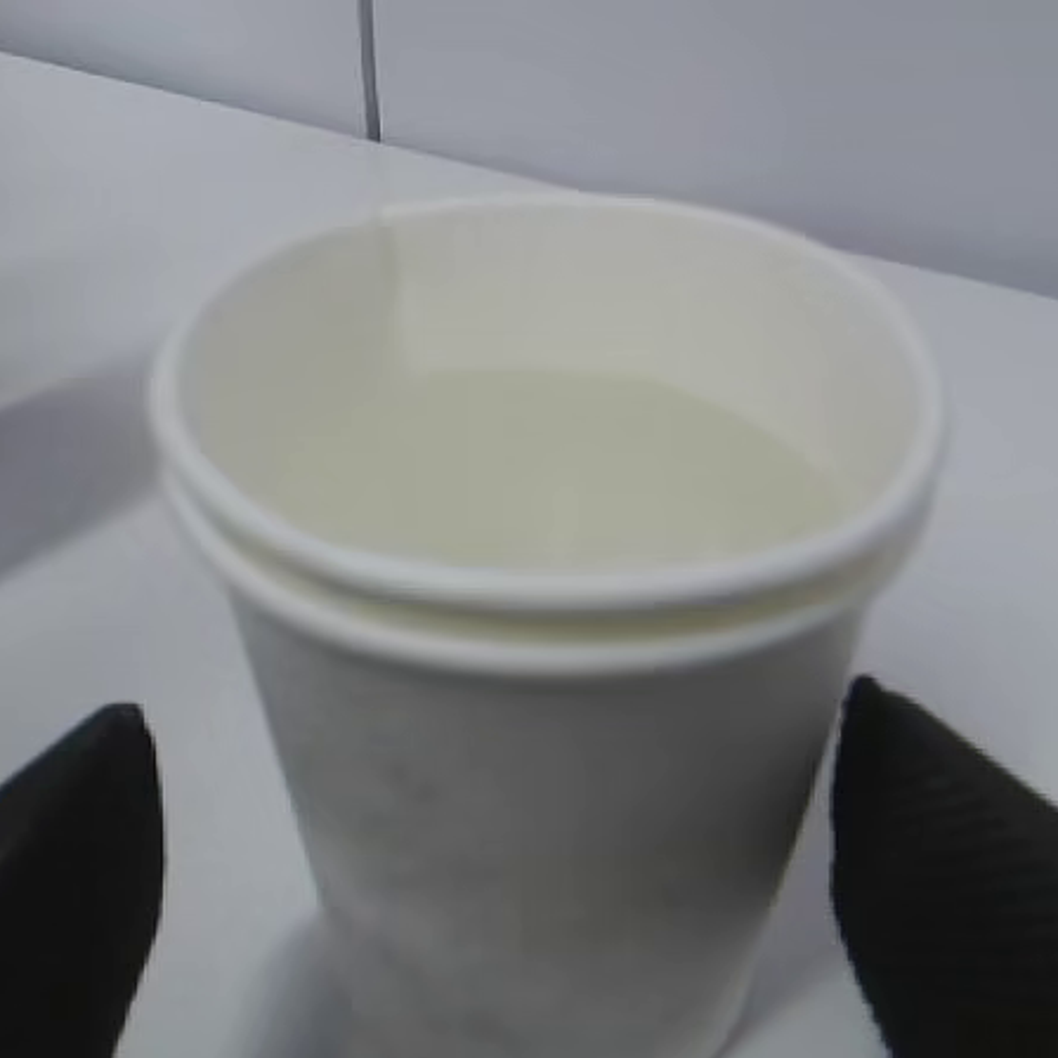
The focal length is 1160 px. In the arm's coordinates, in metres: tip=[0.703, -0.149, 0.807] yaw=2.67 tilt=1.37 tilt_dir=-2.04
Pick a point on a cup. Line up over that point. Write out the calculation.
Cup: pixel (551, 662)
Where the gripper would land: (492, 1010)
Offset right in the picture ≈ 0.003 m
Offset up in the picture ≈ -0.022 m (measured parallel to the ground, though from here the point appears above the landing spot)
Picture right, in the arm's axes = (cos(yaw), sin(yaw)) = (cos(2.67), sin(2.67)) = (-0.891, 0.454)
Picture up, in the arm's axes = (-sin(yaw), cos(yaw)) = (-0.454, -0.891)
Move = offset right × picture right + offset up × picture up = 0.003 × (-0.891, 0.454) + (-0.022) × (-0.454, -0.891) = (0.007, 0.021) m
Goal = tip + move = (0.703, -0.149) + (0.007, 0.021) = (0.710, -0.128) m
Distance to move = √(0.007² + 0.021²) = 0.022 m
Lined up before moving (within 0.02 m)? 0.022 ≥ 0.02, so no
